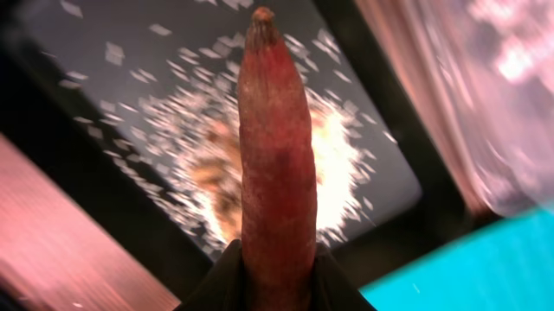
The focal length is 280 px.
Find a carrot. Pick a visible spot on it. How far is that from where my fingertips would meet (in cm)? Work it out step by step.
Where the fingertips would meet: pixel (275, 256), depth ≈ 9.5 cm
Carrot: pixel (280, 198), depth ≈ 6.9 cm
Ahead = object depth - fingertip depth = 6.9 - 9.5 = -2.6 cm
Right of the fingertips ≈ 0.1 cm
Down from the fingertips ≈ -2.4 cm
Distance = √(ahead² + right² + down²) = √((-2.6)² + 0.1² + (-2.4)²) = 3.5 cm
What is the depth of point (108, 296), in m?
0.243
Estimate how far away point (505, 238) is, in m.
0.216
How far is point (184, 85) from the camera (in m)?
0.175
